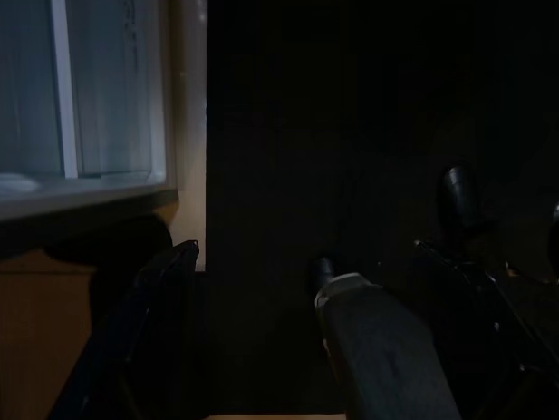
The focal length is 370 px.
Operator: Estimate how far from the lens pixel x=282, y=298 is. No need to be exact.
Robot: Approximately 0.65 meters.
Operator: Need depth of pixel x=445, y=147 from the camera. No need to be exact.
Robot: Approximately 0.64 meters.
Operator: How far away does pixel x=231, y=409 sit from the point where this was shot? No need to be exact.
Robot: Approximately 0.67 meters.
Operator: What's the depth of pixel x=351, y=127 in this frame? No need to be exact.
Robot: Approximately 0.64 meters.
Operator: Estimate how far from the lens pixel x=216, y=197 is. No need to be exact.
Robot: Approximately 0.62 meters.
